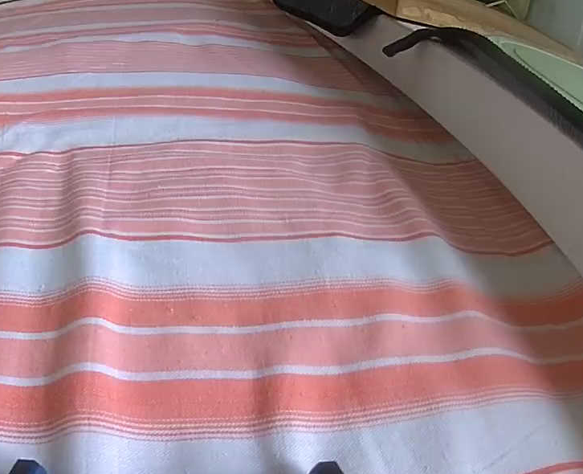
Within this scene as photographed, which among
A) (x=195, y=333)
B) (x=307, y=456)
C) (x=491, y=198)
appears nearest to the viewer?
(x=307, y=456)

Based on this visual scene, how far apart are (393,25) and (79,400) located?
33.0cm

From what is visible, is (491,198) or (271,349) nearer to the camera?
(271,349)

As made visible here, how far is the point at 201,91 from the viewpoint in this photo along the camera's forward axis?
311 mm

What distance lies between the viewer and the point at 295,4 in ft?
1.67

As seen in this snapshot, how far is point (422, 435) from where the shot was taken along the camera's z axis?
134 mm

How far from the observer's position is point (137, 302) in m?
0.15

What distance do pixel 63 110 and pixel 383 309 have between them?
0.21 meters

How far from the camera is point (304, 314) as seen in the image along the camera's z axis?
0.16m

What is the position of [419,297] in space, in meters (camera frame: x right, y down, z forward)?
(0.048, 0.021, 0.180)

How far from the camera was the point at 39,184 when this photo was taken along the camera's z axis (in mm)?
205

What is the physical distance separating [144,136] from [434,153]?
170mm

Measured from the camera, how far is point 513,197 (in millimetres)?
261

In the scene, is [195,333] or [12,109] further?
[12,109]

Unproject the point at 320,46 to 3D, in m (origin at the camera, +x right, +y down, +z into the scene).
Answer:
(0.036, -0.186, 0.460)

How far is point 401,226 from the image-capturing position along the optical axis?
21.9 cm

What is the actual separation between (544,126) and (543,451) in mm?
152

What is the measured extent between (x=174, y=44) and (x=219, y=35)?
0.192 feet

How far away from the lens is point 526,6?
0.68 m

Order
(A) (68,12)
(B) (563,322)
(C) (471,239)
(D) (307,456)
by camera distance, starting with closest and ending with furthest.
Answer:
(D) (307,456) → (B) (563,322) → (C) (471,239) → (A) (68,12)

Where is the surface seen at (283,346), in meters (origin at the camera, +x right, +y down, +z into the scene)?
(-0.002, 0.034, 0.151)

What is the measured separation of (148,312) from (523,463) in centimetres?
13.0

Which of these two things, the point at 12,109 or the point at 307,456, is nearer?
the point at 307,456
